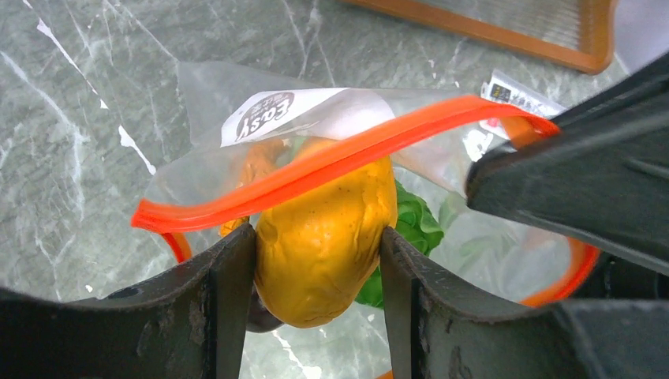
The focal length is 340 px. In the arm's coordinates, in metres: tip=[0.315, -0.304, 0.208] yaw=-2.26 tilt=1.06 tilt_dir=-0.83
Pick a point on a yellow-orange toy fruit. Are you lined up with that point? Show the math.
Yellow-orange toy fruit: at (328, 230)
Going straight down, the gripper lands at: (319, 231)
Gap right in the picture ≈ -0.001 m
Gap up in the picture ≈ 0.000 m
Picture right, in the arm's axes = (cos(yaw), sin(yaw)) = (cos(-2.26), sin(-2.26)) = (-0.636, -0.772)
Picture up, in the arm's axes = (-sin(yaw), cos(yaw)) = (0.772, -0.636)
Move = gap right × picture right + gap up × picture up = -0.001 × (-0.636, -0.772) + 0.000 × (0.772, -0.636) = (0.001, 0.001) m
New position = tip + move = (0.315, -0.304) + (0.001, 0.001) = (0.316, -0.303) m
Length of the move = √(0.001² + 0.001²) = 0.001 m
Lined up (within 0.02 m)? 0.001 < 0.02, so yes
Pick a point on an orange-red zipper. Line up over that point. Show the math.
Orange-red zipper: at (338, 162)
Going straight down, the gripper lands at: (319, 231)
Gap right in the picture ≈ -0.005 m (as if seen from straight overhead; perspective puts the point's pixel right of the landing spot)
Gap up in the picture ≈ 0.020 m
Picture right, in the arm's axes = (cos(yaw), sin(yaw)) = (cos(-2.26), sin(-2.26)) = (-0.636, -0.772)
Picture up, in the arm's axes = (-sin(yaw), cos(yaw)) = (0.772, -0.636)
Move = gap right × picture right + gap up × picture up = -0.005 × (-0.636, -0.772) + 0.020 × (0.772, -0.636) = (0.019, -0.009) m
New position = tip + move = (0.315, -0.304) + (0.019, -0.009) = (0.334, -0.313) m
Length of the move = √(0.019² + (-0.009)²) = 0.021 m
Lined up already (within 0.02 m)? 0.021 ≥ 0.02, so no
